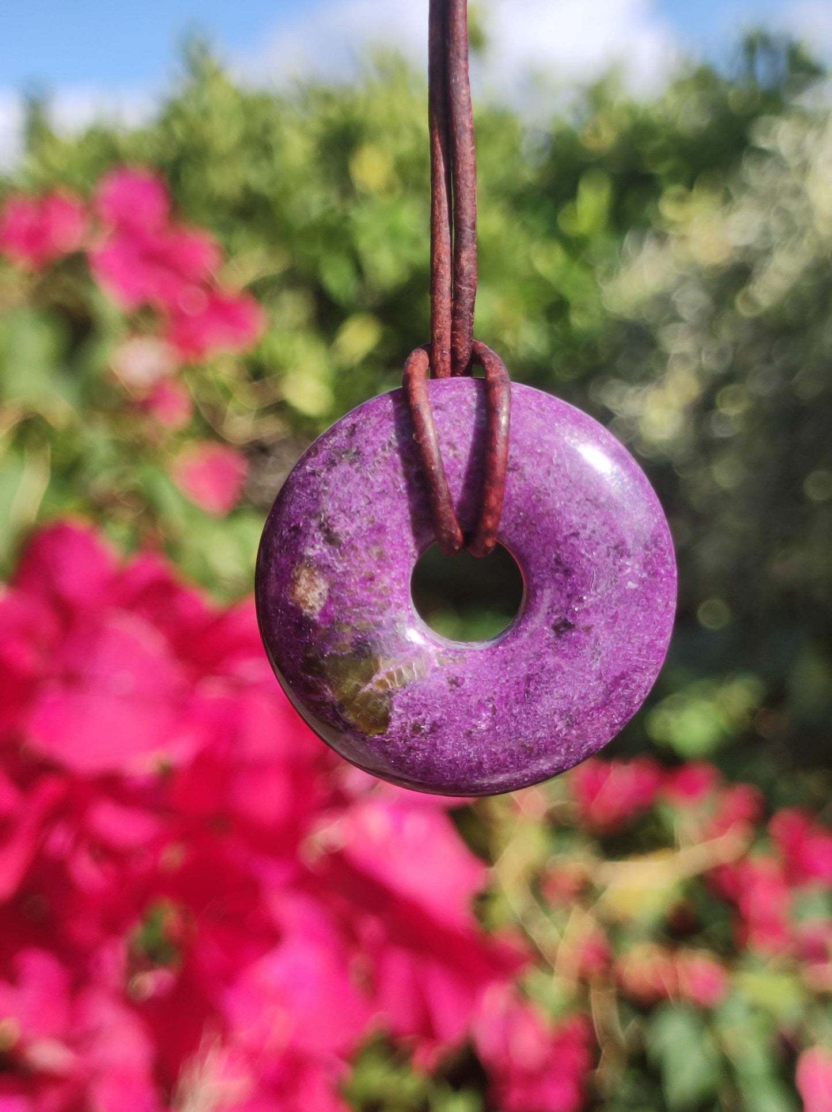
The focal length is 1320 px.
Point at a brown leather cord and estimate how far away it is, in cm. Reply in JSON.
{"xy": [493, 447], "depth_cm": 12.3}
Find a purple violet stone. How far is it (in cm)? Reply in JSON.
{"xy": [427, 671], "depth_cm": 12.6}
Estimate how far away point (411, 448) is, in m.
0.126
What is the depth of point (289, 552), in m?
0.128
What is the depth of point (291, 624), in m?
0.127
